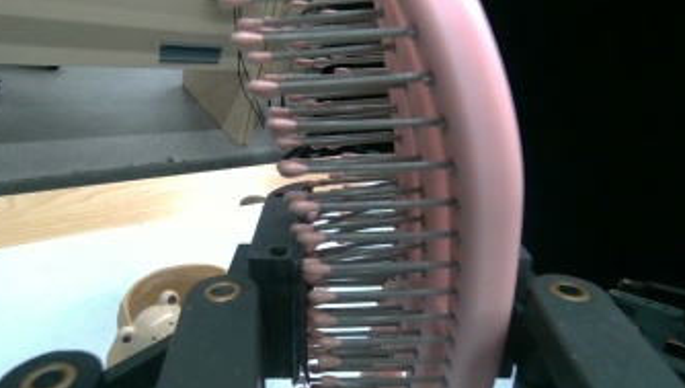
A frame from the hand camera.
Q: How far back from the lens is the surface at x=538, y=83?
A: 118.9 cm
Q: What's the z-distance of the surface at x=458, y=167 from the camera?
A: 6.7 cm
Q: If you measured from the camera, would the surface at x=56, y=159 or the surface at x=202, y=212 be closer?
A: the surface at x=202, y=212
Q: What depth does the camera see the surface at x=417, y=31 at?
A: 6.5 cm
